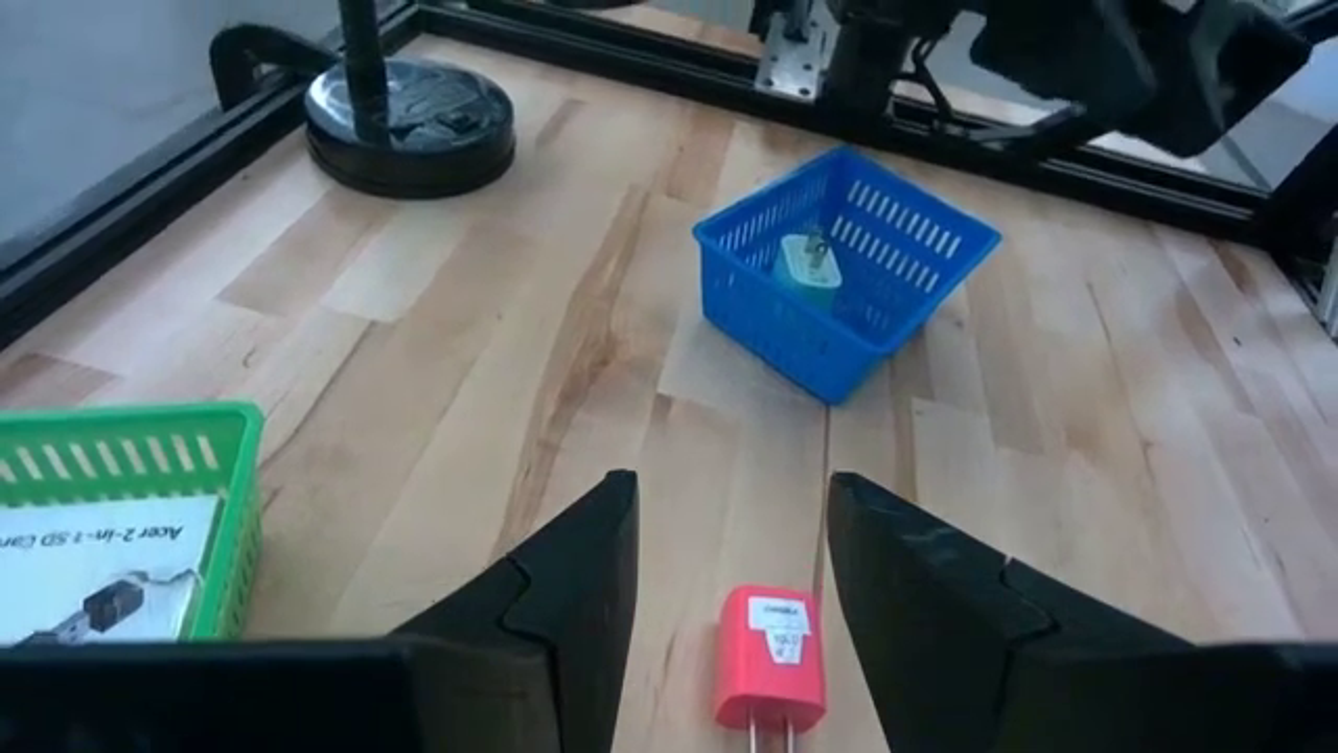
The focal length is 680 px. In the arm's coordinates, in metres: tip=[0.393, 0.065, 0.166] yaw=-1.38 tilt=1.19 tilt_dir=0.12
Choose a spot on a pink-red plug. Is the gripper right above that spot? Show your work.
Pink-red plug: at (768, 653)
Spot straight below the gripper: below the picture
Gap right in the picture ~ 0.039 m
Gap up in the picture ~ 0.034 m
Picture right, in the arm's axes = (cos(yaw), sin(yaw)) = (cos(-1.38), sin(-1.38)) = (0.190, -0.982)
Picture up, in the arm's axes = (-sin(yaw), cos(yaw)) = (0.982, 0.190)
Move = gap right * picture right + gap up * picture up = 0.039 * (0.190, -0.982) + 0.034 * (0.982, 0.190) = (0.041, -0.032) m
Target = tip + move = (0.393, 0.065) + (0.041, -0.032) = (0.434, 0.033) m
Length of the move = sqrt(0.041**2 + (-0.032)**2) = 0.052 m
Lined up (within 0.02 m)? 0.052 >= 0.02, so no
